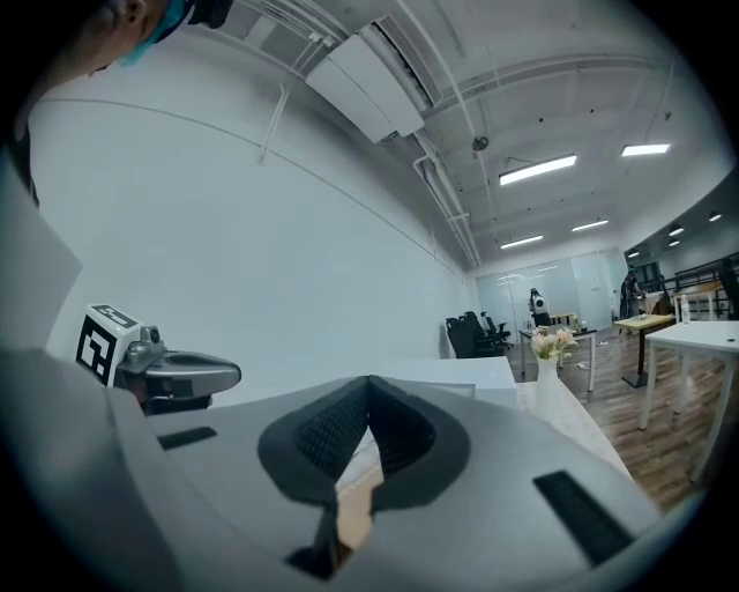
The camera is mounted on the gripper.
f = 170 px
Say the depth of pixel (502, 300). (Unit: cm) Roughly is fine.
462 cm

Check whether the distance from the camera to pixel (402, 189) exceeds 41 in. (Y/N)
Y

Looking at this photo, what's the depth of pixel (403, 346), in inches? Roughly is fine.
58 in

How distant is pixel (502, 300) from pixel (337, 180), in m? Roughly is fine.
5.65 m

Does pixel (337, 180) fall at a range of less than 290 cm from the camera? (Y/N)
Y

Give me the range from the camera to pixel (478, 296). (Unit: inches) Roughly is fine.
200 in

